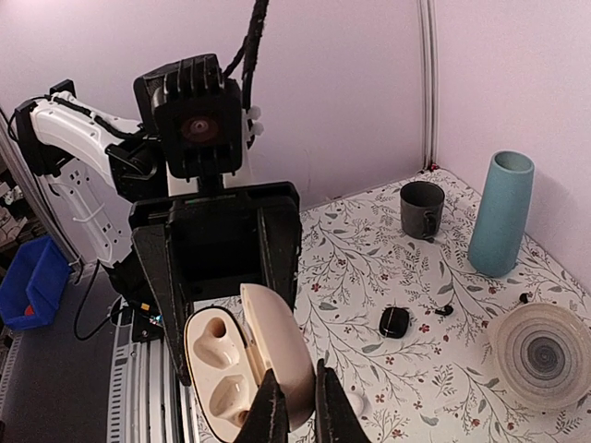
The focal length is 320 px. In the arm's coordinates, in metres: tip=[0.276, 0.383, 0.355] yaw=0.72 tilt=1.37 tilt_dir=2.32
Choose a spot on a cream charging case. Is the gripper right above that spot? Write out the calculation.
Cream charging case: pixel (231, 360)
Spot straight below the gripper: (300, 380)
Error right in the image ≈ -0.025 m
Error up in the image ≈ 0.008 m
Image right, in the arm's axes = (cos(yaw), sin(yaw)) = (cos(0.72), sin(0.72)) = (0.752, 0.659)
Image up, in the arm's axes = (-sin(yaw), cos(yaw)) = (-0.659, 0.752)
Move = error right × image right + error up × image up = -0.025 × (0.752, 0.659) + 0.008 × (-0.659, 0.752) = (-0.024, -0.010) m
Target = tip + move = (0.276, 0.383) + (-0.024, -0.010) = (0.252, 0.373) m
Length of the move = √((-0.024)² + (-0.010)²) = 0.026 m
Lined up (within 0.02 m)? 0.026 ≥ 0.02, so no
